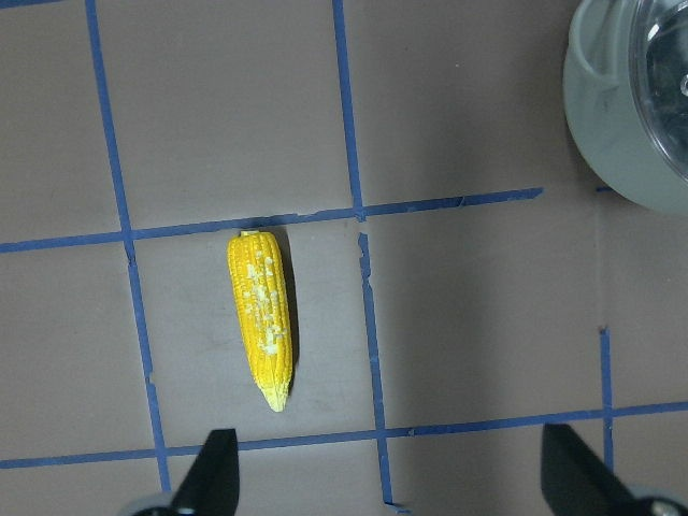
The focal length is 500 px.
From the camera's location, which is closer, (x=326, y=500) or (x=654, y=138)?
(x=654, y=138)

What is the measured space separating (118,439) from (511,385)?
424 mm

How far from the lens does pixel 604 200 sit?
49.6cm

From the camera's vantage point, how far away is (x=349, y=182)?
0.498 meters

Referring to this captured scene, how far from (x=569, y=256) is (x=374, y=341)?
8.49 inches

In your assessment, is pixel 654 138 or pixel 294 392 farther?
pixel 294 392

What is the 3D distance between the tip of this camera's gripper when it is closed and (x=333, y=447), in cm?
40.4

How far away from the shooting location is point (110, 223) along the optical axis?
1.663ft

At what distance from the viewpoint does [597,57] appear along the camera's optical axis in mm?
378

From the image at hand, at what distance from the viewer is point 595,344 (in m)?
0.516

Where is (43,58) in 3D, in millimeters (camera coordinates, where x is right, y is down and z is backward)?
(-297, -197, -486)

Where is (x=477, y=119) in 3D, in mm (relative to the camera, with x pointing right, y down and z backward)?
(128, -137, -488)

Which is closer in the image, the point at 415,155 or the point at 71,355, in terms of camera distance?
the point at 415,155

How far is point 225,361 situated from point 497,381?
0.287 metres

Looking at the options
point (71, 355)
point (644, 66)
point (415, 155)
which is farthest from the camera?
point (71, 355)

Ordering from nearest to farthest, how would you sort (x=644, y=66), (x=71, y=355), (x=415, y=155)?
1. (x=644, y=66)
2. (x=415, y=155)
3. (x=71, y=355)

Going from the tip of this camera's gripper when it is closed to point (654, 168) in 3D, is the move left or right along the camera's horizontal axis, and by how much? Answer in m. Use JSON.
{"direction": "right", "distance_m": 0.225}

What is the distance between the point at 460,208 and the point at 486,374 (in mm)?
177

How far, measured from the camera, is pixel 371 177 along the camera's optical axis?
497mm

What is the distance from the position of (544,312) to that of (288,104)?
33.3 cm

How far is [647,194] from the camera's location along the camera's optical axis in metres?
0.420

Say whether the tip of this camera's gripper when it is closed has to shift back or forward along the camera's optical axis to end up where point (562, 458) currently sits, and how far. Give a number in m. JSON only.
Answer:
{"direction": "back", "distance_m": 0.030}

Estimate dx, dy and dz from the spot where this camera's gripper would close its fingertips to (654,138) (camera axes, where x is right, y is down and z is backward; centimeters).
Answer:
(21.1, -14.6, -20.1)

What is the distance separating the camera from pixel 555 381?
522 millimetres

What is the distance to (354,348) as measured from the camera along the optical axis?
1.711 feet

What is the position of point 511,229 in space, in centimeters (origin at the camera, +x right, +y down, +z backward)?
(16.5, -3.1, -50.2)

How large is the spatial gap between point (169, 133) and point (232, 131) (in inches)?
2.49
